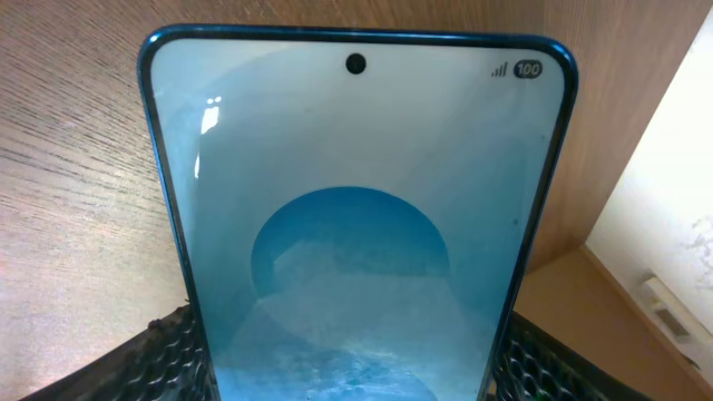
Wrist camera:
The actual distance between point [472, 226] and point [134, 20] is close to 14.4 cm.
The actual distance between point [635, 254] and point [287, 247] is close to 83.1 cm.
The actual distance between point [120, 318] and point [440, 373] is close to 30.9 cm.
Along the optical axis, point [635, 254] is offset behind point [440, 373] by 59.8 cm.
